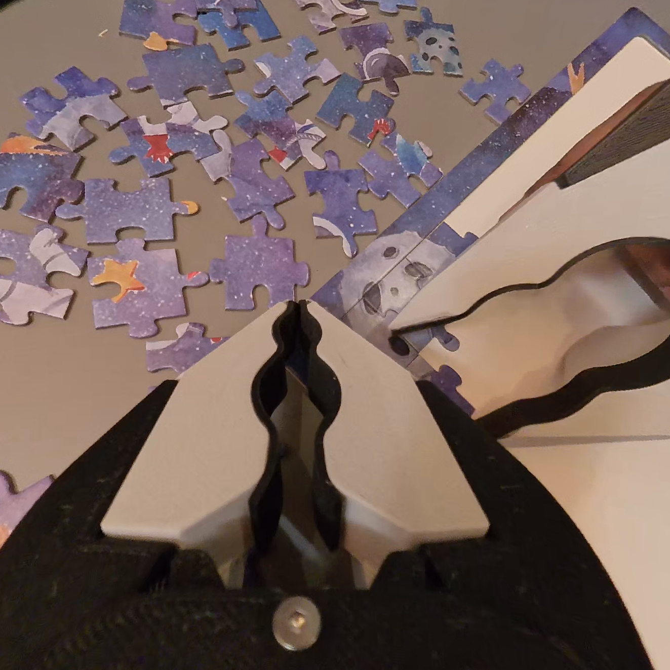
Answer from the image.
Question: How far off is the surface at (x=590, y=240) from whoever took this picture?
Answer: 117 mm

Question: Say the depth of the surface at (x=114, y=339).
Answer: 138 mm

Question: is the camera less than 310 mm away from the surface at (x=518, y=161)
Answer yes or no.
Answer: Yes

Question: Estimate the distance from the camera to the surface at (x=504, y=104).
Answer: 215 mm

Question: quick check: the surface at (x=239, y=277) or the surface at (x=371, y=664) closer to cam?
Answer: The surface at (x=371, y=664)

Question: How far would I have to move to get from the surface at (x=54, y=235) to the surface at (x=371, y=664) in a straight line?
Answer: 161 mm

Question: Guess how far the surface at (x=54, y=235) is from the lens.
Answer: 142 mm

